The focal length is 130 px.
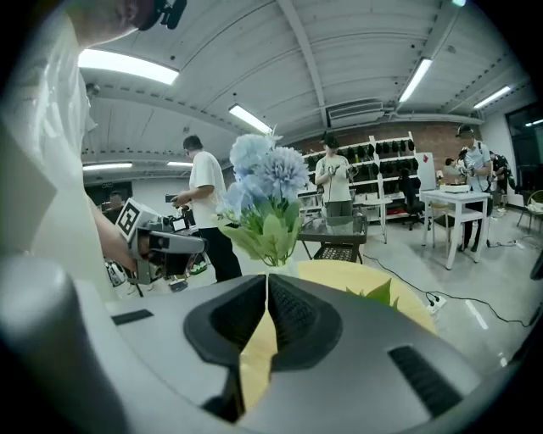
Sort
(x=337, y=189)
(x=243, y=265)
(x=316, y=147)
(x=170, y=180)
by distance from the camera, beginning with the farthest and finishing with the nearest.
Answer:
(x=170, y=180), (x=316, y=147), (x=243, y=265), (x=337, y=189)

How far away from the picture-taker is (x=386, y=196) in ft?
7.412

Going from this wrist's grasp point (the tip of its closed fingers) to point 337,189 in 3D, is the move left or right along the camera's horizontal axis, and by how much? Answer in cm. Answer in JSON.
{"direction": "right", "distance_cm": 94.9}

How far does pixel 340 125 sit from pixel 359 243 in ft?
11.122

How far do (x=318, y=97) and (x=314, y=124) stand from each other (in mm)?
1347

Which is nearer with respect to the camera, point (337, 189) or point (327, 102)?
point (337, 189)

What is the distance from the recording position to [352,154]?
96.06 inches

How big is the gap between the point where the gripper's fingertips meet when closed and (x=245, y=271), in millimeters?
2028

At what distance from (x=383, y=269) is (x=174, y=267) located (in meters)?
1.879

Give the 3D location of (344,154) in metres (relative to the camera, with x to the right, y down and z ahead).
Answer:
(1.666, -1.296, 2.524)

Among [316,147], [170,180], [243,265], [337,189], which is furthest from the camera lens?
[170,180]

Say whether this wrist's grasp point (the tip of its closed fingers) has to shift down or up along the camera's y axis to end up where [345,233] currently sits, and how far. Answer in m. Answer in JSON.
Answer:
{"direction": "down", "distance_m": 0.116}

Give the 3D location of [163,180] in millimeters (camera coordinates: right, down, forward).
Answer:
(-4193, -1219, 4107)

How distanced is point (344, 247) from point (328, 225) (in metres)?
0.382

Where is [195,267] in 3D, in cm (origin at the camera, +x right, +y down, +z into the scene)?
(-125.8, 93.7, 188.8)

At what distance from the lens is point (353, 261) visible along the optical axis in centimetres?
92.8

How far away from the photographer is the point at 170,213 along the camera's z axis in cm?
429.7

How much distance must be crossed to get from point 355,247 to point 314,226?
18.74 inches

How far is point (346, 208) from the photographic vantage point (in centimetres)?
171.7

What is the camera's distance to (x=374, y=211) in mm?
2389

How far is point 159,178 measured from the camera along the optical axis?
3996 millimetres

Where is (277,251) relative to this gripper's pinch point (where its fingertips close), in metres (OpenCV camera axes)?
(0.016, -0.002, 0.054)

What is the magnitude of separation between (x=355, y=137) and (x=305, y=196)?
212.1 cm

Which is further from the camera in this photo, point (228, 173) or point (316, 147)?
point (228, 173)

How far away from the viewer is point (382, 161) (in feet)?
7.033

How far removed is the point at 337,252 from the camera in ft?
4.163
